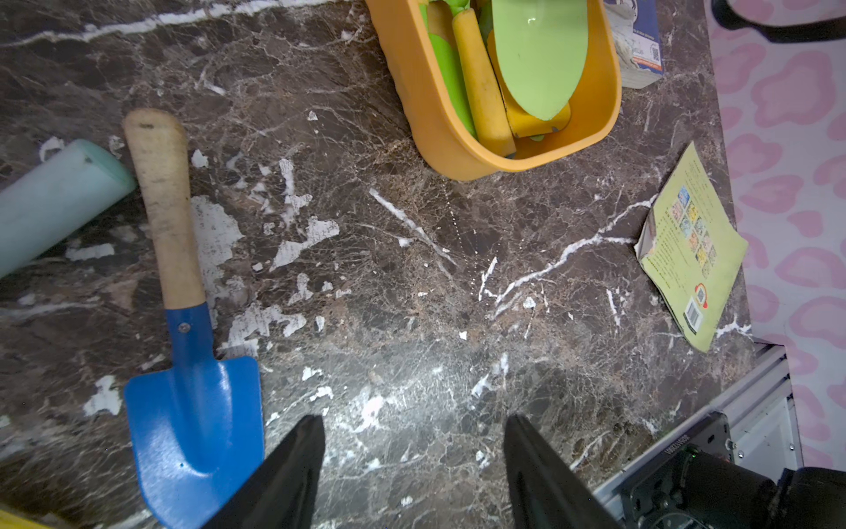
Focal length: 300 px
To aim directly at the storage box @ (x=450, y=149), the end effector must shift, in its own camera frame, up.
Laterally, the blue shovel @ (x=195, y=404) lies away from the gripper tips by 117 mm left.
Along where the gripper points, the separation between its tips and the storage box @ (x=450, y=149) is 131 mm.
The blue shovel @ (x=195, y=404) sits 159 mm from the camera.
Horizontally, the storage box @ (x=450, y=149) is offset from the gripper to the right.
